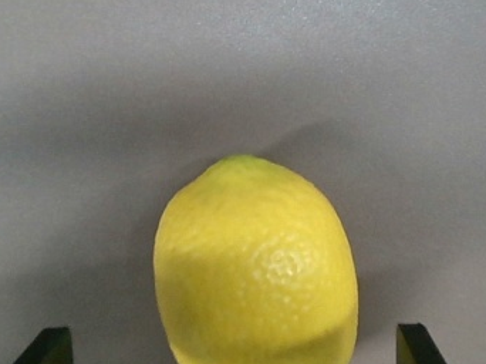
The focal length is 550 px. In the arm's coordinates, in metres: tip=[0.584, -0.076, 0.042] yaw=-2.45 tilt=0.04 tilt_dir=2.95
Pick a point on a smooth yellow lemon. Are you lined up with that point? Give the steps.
Smooth yellow lemon: at (257, 285)
Where the gripper would land: (235, 333)
Offset right in the picture: about 0.007 m
Offset up in the picture: about 0.016 m
Picture right, in the arm's axes = (cos(yaw), sin(yaw)) = (cos(-2.45), sin(-2.45)) = (-0.770, -0.638)
Picture up, in the arm's axes = (-sin(yaw), cos(yaw)) = (0.638, -0.770)
Move = offset right * picture right + offset up * picture up = 0.007 * (-0.770, -0.638) + 0.016 * (0.638, -0.770) = (0.005, -0.017) m
Goal = tip + move = (0.584, -0.076) + (0.005, -0.017) = (0.589, -0.093) m
Length of the move = sqrt(0.005^2 + (-0.017)^2) = 0.018 m
Lined up (within 0.02 m)? 0.018 < 0.02, so yes
